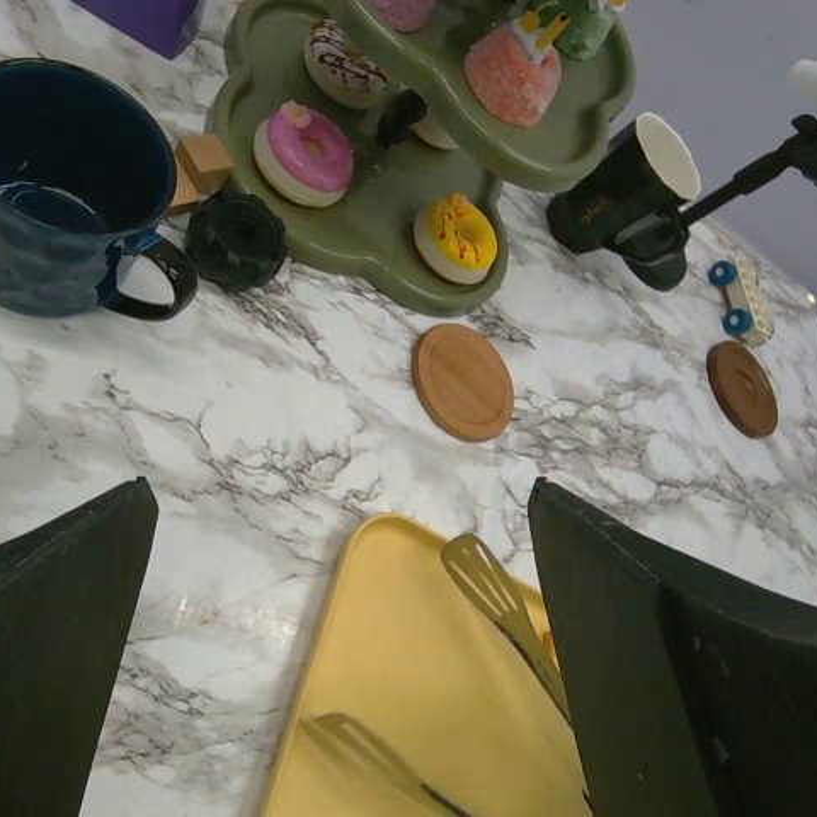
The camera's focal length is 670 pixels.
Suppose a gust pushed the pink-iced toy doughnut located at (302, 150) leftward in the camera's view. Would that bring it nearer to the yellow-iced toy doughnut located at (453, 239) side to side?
no
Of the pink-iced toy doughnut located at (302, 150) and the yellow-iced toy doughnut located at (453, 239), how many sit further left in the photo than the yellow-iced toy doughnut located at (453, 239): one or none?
one
